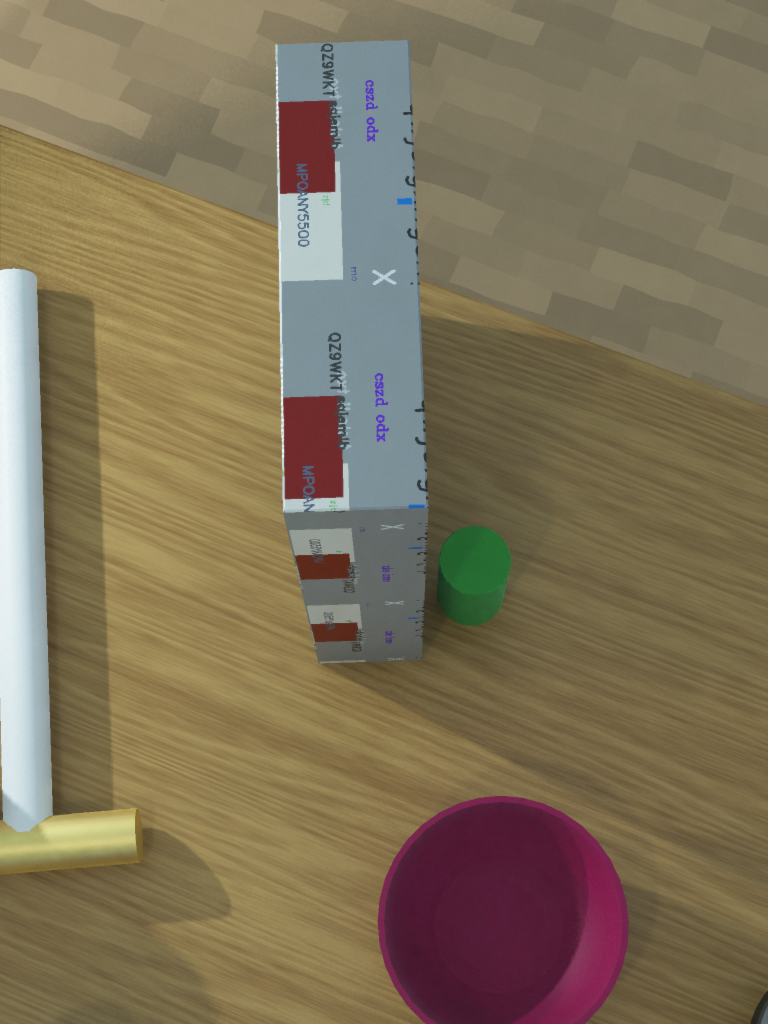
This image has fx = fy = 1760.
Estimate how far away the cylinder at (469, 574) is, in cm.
86.7
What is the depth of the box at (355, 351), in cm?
66.2
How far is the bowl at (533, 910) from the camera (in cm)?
82.7
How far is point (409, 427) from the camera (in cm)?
65.6
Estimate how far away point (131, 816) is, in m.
0.87
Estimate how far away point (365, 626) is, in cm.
83.4
